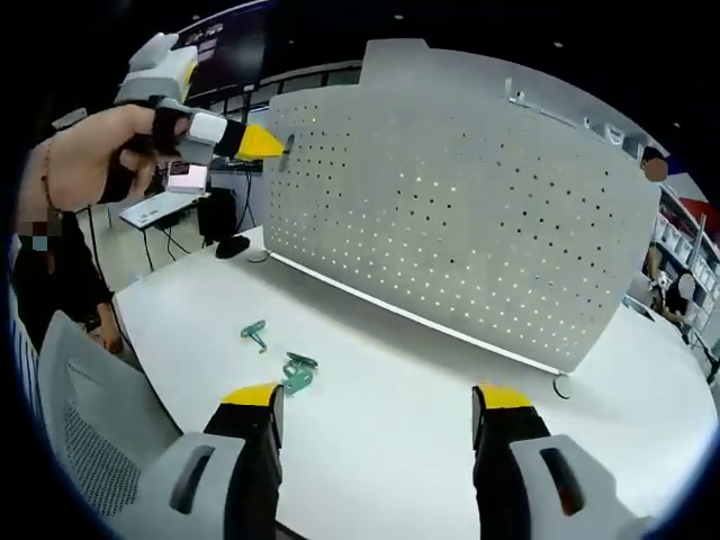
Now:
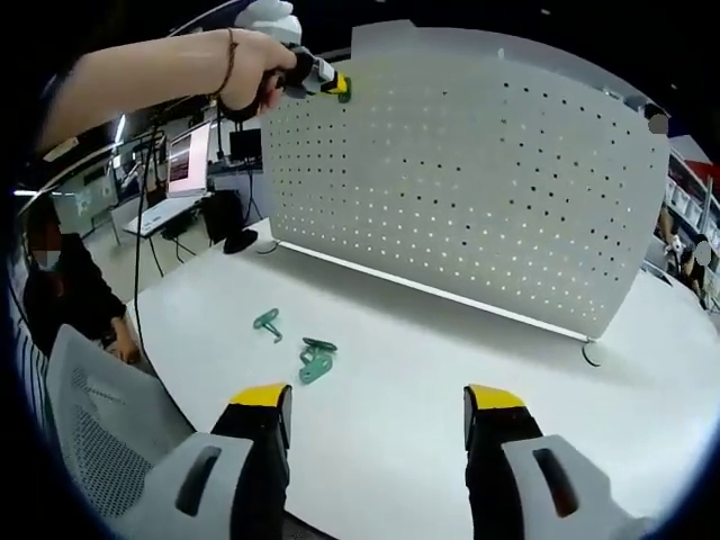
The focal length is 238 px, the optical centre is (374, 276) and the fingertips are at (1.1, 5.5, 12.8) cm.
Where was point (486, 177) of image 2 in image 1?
[474, 215]
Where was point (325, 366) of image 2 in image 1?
[306, 380]
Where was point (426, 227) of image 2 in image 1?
[412, 257]
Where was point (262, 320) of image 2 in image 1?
[249, 329]
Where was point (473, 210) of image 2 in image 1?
[458, 246]
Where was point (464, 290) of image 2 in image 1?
[443, 320]
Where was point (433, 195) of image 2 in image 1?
[422, 227]
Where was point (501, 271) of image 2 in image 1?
[480, 305]
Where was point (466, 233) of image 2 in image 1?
[450, 266]
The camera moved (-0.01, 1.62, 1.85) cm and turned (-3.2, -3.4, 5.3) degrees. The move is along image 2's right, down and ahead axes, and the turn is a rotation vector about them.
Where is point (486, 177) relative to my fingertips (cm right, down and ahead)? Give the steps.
Same point in image 1: (474, 215)
Lens distortion: too large to triangulate
Depth by eye ≈ 26.2 cm
Right of the camera ≈ 14.4 cm
Down from the camera ≈ -12.7 cm
From the fingertips = (right, down, depth) - fingertips = (14.4, -12.7, 26.2) - (1.1, 5.5, 12.8) = (13.3, -18.2, 13.4) cm
Between the fingers? no
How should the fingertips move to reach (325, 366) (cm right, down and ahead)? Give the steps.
Same point in image 1: (306, 380)
Lens distortion: small
With the camera's turn undone = (306, 380) rotated by (3.2, 3.4, -5.3) degrees = (331, 368)
Parallax in x = 331 - 325 = 6 px, too small to triangulate
Depth by eye ≈ 25.7 cm
Right of the camera ≈ -5.6 cm
Down from the camera ≈ 10.4 cm
From the fingertips = (right, down, depth) - fingertips = (-5.6, 10.4, 25.7) - (1.1, 5.5, 12.8) = (-6.7, 4.9, 12.9) cm
Between the fingers? no
